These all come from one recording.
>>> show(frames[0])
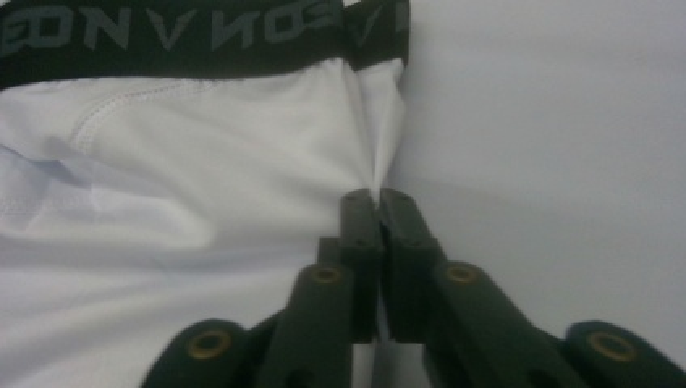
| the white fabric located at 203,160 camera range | 11.2 centimeters |
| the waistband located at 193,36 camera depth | 10.9 centimeters |
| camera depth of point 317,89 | 11.6 centimeters |
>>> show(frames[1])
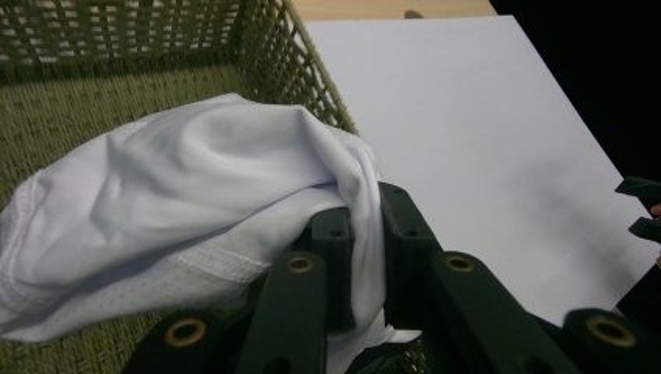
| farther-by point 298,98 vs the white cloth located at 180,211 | 19.3 centimeters |
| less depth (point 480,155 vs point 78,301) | point 78,301 |
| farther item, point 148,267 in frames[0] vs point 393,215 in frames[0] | point 148,267 in frames[0] |
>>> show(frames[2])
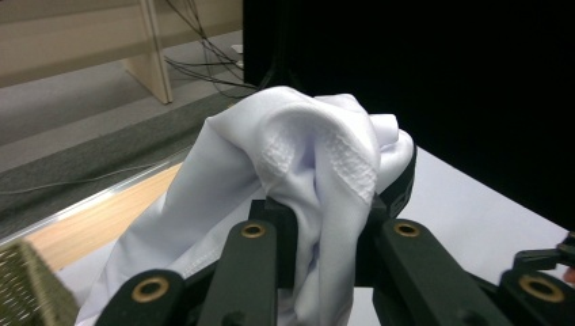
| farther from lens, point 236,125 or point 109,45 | point 109,45 |
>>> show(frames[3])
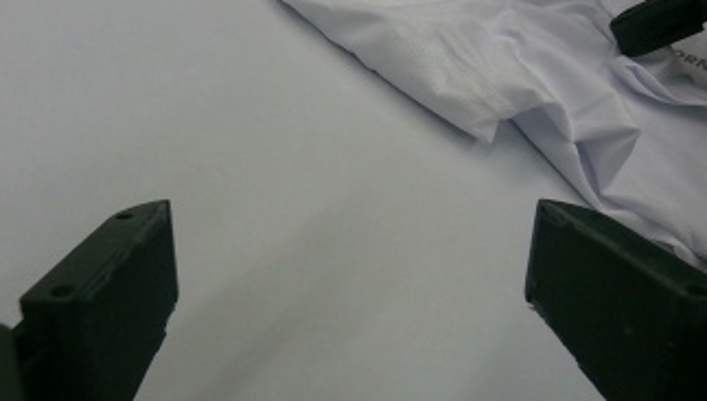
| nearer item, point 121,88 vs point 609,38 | point 121,88 |
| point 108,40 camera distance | 20.3 centimeters |
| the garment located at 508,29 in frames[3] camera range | 28.6 centimeters |
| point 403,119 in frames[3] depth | 23.3 centimeters |
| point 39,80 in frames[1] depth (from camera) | 27.4 centimeters |
